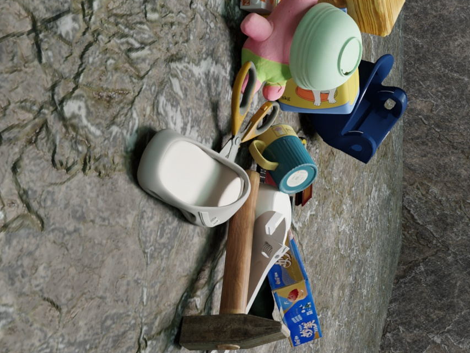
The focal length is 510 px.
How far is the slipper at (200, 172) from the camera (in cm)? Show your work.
Edges: (145, 146), (238, 209)
Real size across the line of sight ≈ 15.7 cm
Apparent size = √((238 - 145)² + (209 - 146)²) = 112 px
Depth = focal length × real size / apparent size = 510 × 15.7 / 112 = 71.5 cm
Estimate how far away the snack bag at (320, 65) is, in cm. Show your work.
Edges: (320, 3), (321, 114)
Real size across the line of sight ≈ 21.9 cm
Apparent size = √((321 - 320)² + (114 - 3)²) = 111 px
Depth = focal length × real size / apparent size = 510 × 21.9 / 111 = 100.6 cm
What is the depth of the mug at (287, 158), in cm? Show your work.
Edges: (263, 132), (309, 186)
Real size across the line of sight ≈ 12.8 cm
Apparent size = √((309 - 263)² + (186 - 132)²) = 71 px
Depth = focal length × real size / apparent size = 510 × 12.8 / 71 = 91.9 cm
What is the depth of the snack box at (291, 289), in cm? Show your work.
Edges: (288, 231), (322, 336)
Real size across the line of sight ≈ 21.7 cm
Apparent size = √((322 - 288)² + (336 - 231)²) = 110 px
Depth = focal length × real size / apparent size = 510 × 21.7 / 110 = 100.6 cm
